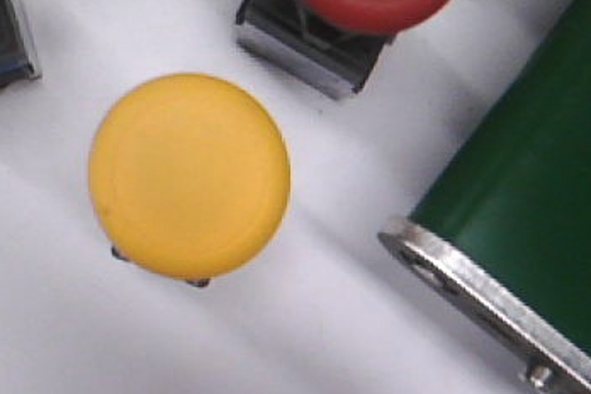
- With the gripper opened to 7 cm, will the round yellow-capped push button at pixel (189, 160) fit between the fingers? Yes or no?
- yes
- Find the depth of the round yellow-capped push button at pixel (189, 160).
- 0.156 m
